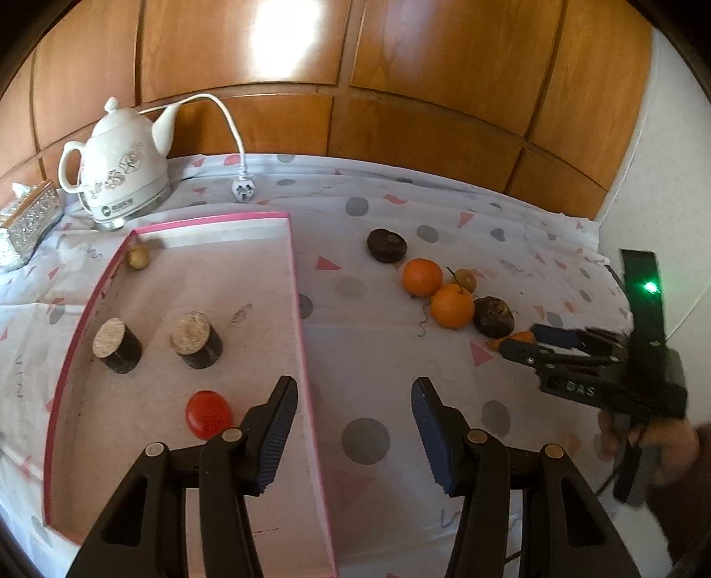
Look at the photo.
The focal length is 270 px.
| camera-to-pixel 167,375 distance | 6 inches |
| pixel 412,296 distance to camera | 10 inches |
| pixel 372,393 observed depth | 7 inches |
| range to pixel 500,500 | 2 inches |
| pixel 255,296 distance from viewpoint | 9 inches |
| measured depth of pixel 388,420 | 7 inches |
| depth reading for pixel 421,187 | 17 inches |
